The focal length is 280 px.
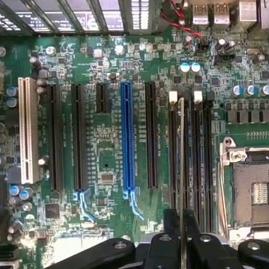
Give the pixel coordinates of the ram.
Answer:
(180, 165)

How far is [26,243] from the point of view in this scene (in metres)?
0.246

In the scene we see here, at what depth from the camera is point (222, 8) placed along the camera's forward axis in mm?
222

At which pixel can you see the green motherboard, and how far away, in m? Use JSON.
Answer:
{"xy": [101, 173], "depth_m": 0.245}

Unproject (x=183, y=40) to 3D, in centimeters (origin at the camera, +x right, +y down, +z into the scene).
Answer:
(4.3, -8.3, 24.1)

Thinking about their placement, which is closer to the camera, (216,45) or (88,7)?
(88,7)

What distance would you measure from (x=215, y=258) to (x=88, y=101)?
18.1cm

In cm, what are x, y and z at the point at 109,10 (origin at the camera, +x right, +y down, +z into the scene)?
(-1.8, -8.9, 20.0)

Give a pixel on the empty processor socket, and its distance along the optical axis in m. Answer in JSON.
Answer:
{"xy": [257, 193], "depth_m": 0.239}

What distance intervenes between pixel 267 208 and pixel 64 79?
0.211 metres

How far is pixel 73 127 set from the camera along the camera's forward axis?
0.238 m

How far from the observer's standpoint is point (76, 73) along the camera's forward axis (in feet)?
0.800

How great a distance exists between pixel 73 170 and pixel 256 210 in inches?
6.46

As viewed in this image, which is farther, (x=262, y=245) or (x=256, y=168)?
(x=256, y=168)

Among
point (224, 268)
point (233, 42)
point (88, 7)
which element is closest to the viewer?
point (224, 268)

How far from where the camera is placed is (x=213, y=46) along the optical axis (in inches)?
9.44

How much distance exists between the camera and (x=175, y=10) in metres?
0.212

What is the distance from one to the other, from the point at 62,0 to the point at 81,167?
12.6cm

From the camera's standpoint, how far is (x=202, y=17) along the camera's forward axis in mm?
224

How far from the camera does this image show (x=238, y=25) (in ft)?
0.729
